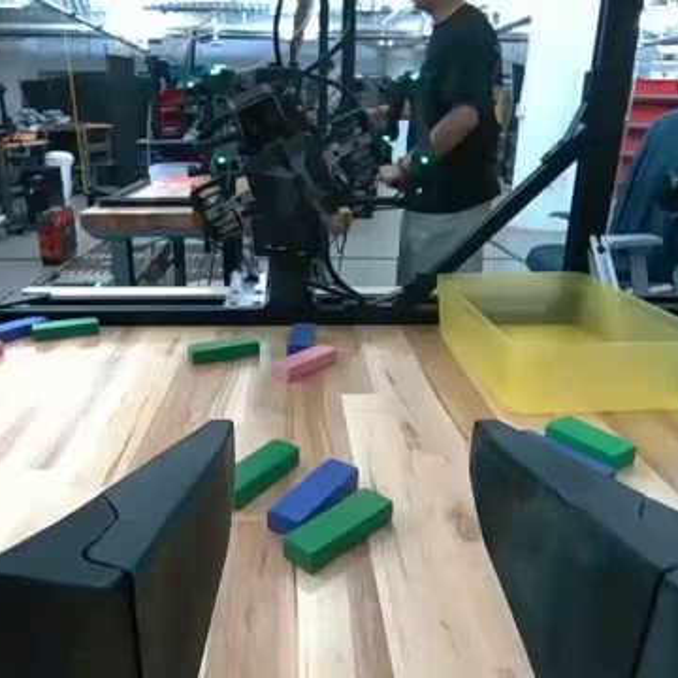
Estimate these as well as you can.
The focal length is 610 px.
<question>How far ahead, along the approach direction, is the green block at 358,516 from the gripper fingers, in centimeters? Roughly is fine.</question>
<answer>Roughly 22 cm.</answer>
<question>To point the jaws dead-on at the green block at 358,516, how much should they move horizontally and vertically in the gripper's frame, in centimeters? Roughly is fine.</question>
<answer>Right by 2 cm; down by 17 cm.</answer>
